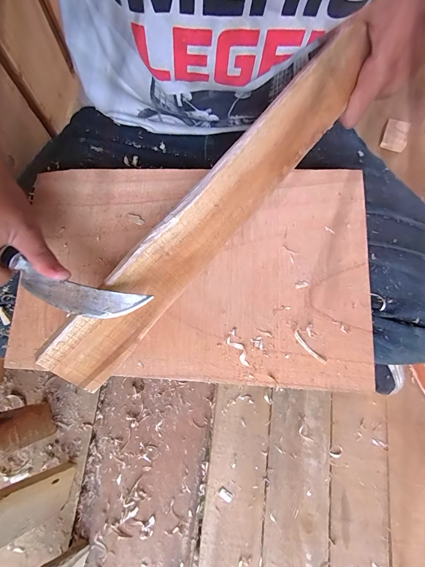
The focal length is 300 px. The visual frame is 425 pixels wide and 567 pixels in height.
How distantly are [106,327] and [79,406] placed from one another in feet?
0.939

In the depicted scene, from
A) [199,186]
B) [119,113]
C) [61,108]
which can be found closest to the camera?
[199,186]

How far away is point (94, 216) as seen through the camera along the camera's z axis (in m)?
0.298

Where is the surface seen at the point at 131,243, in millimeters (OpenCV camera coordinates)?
(-80, -38, 292)

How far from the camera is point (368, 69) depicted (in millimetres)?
280

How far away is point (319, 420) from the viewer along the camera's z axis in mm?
464

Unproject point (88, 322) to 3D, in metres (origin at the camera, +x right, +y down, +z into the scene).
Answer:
(-0.097, 0.031, 0.231)

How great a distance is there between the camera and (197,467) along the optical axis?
0.444 meters

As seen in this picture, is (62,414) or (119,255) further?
(62,414)

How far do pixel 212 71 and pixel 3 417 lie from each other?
448 millimetres

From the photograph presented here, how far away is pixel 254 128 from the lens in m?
0.254

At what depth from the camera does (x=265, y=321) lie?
0.272 metres

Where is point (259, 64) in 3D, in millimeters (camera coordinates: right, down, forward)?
(40, -187, 263)

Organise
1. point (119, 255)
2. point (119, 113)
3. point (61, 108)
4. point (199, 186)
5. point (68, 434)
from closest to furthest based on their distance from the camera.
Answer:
1. point (199, 186)
2. point (119, 255)
3. point (119, 113)
4. point (68, 434)
5. point (61, 108)

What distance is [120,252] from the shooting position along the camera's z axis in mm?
290

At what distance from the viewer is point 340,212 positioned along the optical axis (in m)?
0.290

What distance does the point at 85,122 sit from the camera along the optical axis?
385 mm

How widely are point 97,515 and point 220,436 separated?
0.206m

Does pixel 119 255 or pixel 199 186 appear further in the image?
pixel 119 255

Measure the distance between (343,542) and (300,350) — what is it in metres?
0.362

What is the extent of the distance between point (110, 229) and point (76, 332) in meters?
0.112

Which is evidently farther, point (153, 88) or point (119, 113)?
point (119, 113)

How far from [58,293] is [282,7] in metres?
0.271
